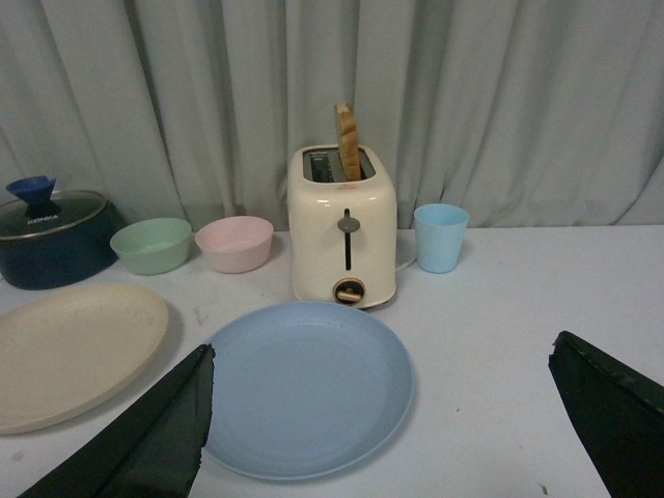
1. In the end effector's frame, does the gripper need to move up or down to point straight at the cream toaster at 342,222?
down
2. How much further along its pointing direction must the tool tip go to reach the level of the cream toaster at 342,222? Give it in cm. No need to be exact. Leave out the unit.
33
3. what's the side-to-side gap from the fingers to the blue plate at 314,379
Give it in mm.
27 to the left
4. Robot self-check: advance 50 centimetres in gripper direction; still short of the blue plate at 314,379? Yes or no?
No
